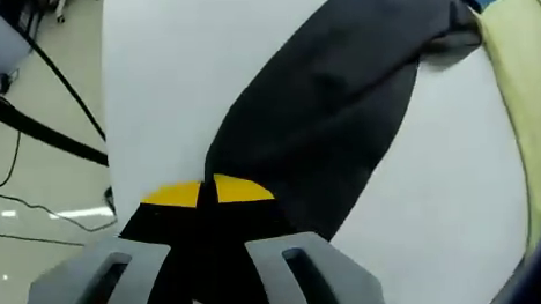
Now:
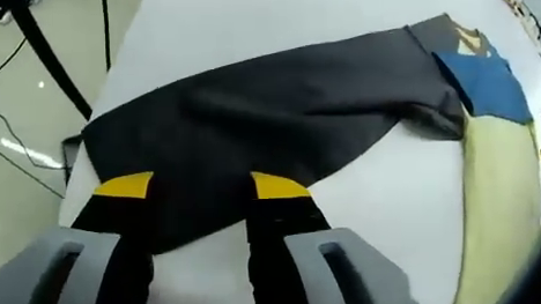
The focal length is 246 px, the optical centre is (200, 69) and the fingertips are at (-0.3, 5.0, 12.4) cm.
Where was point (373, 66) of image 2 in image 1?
[372, 12]
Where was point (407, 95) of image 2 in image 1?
[417, 27]
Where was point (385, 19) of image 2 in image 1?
out of view
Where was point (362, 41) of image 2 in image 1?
out of view
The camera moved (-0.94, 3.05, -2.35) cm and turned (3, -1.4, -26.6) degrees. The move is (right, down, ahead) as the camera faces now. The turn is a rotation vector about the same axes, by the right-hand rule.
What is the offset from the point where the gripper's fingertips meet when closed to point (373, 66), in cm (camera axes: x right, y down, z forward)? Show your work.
In image 1: (372, 12)
Lens distortion: too large to triangulate
Estimated depth ≈ 16.9 cm
Right of the camera ≈ 14.6 cm
Down from the camera ≈ -0.2 cm
From the fingertips = (right, down, depth) - fingertips = (14.6, -0.2, 16.9) - (-0.3, 5.0, 12.4) = (14.9, -5.2, 4.5) cm
Between the fingers? no
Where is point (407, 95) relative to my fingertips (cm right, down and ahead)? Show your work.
In image 1: (417, 27)
Lens distortion: too large to triangulate
Estimated depth ≈ 14.1 cm
Right of the camera ≈ 16.3 cm
Down from the camera ≈ 2.1 cm
From the fingertips = (right, down, depth) - fingertips = (16.3, 2.1, 14.1) - (-0.3, 5.0, 12.4) = (16.6, -2.9, 1.7) cm
Between the fingers? no
